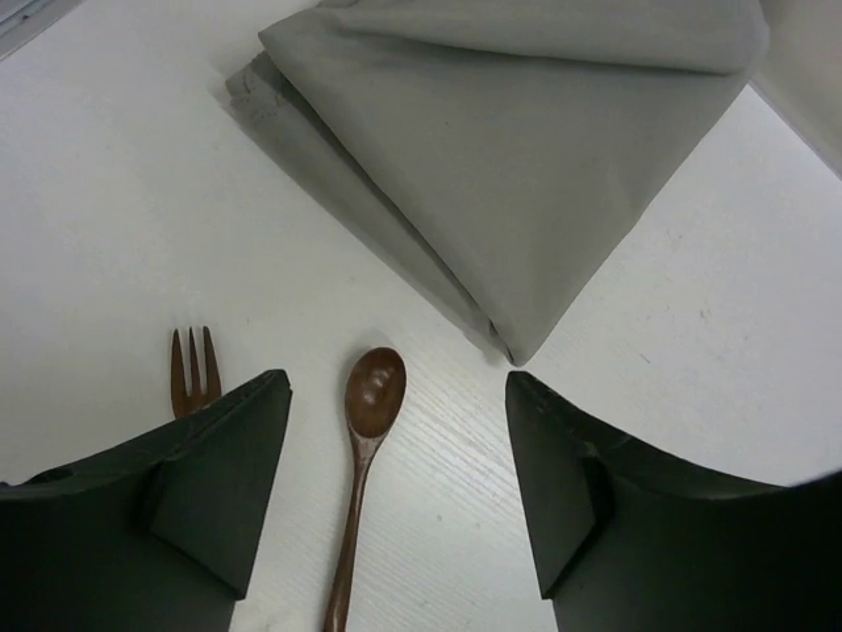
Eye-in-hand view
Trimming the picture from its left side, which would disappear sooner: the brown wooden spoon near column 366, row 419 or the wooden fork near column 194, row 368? the wooden fork
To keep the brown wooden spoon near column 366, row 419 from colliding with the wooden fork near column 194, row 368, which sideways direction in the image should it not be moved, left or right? left
